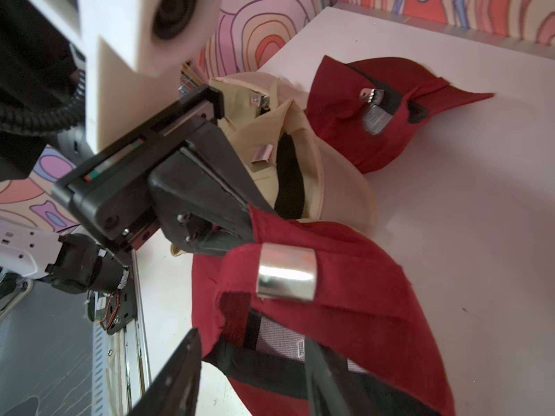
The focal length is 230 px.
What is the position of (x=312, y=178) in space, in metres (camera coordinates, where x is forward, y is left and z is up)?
(0.295, -0.041, 0.034)

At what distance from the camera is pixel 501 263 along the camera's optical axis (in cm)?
26.6

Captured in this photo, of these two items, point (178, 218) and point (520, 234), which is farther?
point (520, 234)

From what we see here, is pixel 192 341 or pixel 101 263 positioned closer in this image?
pixel 192 341

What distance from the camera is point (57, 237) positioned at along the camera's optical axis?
360mm

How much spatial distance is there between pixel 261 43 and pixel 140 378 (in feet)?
2.455

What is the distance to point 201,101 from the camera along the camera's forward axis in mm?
136

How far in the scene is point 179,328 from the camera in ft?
1.217

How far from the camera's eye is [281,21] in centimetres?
61.7

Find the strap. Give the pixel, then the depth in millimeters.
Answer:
(269, 230), 99 millimeters

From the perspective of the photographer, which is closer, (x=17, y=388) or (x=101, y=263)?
(x=101, y=263)

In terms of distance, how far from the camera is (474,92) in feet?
1.177

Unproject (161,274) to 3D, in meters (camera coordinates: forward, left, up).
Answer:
(0.437, 0.230, -0.121)

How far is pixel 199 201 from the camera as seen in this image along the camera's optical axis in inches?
4.02

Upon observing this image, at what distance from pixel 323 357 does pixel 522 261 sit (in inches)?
11.54

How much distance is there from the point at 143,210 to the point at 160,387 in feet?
0.254

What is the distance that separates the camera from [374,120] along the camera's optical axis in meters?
0.377
